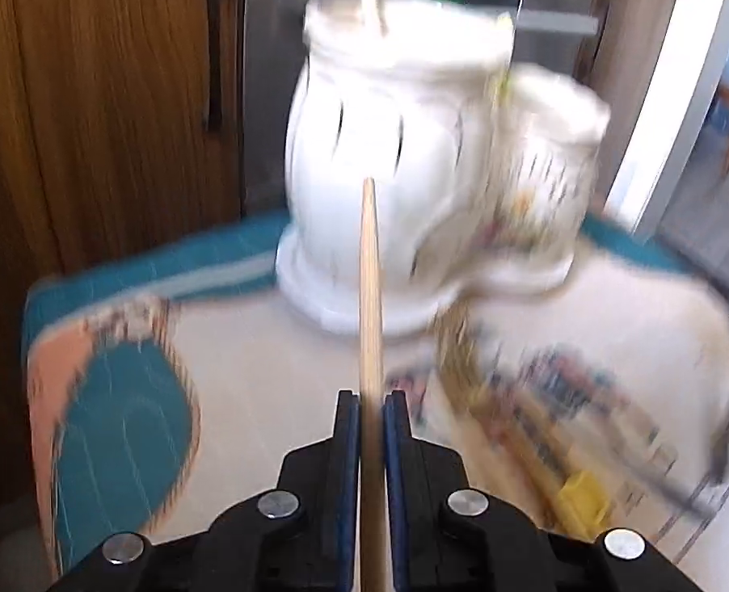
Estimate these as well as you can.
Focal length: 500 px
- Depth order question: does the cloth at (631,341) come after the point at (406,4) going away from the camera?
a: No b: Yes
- b
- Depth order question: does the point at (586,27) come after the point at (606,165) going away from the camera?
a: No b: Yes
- a
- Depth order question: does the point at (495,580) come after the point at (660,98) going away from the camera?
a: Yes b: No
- b
